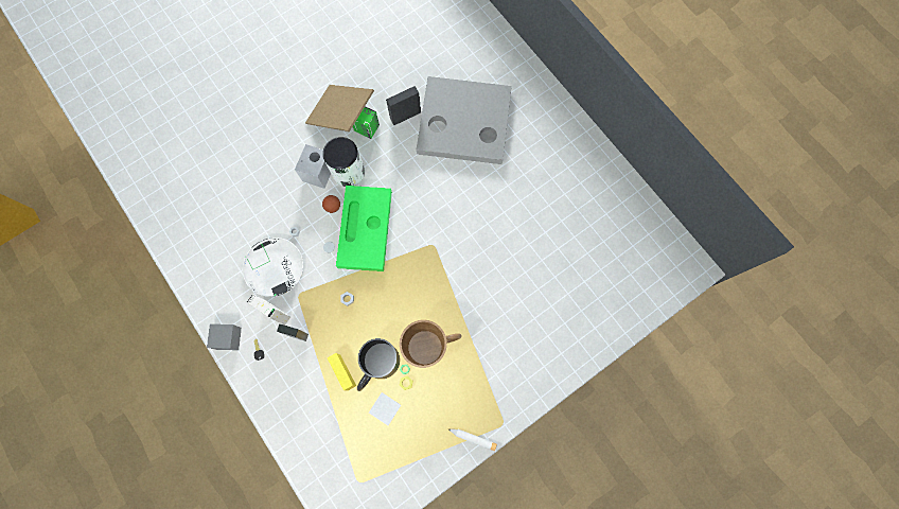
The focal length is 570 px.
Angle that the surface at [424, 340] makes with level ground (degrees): 0
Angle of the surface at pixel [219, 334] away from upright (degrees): 90
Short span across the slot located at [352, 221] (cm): 2
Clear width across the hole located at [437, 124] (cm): 4
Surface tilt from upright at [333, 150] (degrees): 90
